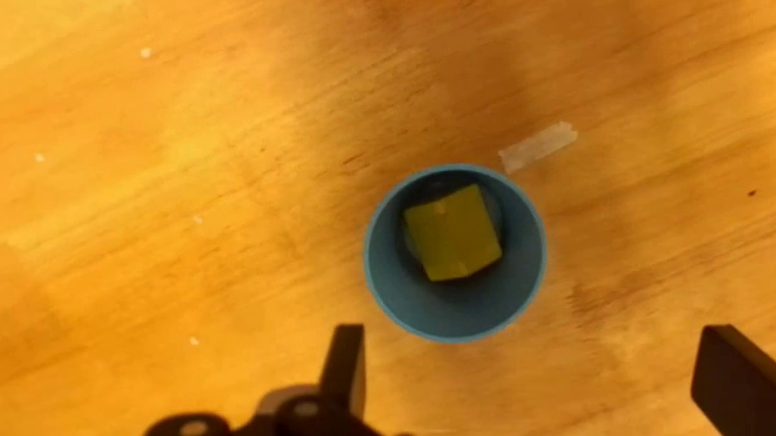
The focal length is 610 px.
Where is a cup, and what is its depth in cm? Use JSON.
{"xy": [457, 313], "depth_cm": 29.2}
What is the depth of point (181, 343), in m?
0.380
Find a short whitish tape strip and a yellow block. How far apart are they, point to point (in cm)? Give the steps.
Short whitish tape strip: pixel (538, 146), depth ≈ 34.0 cm
Yellow block: pixel (453, 233), depth ≈ 31.0 cm
Offset in the image plane ≈ 7.1 cm
Depth offset = 34.0 - 31.0 = 3.0 cm
Distance = √(offset in the image plane² + depth offset²) = √(7.1² + 3.0²) = 7.7 cm
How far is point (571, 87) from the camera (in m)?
0.331
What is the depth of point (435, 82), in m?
0.333
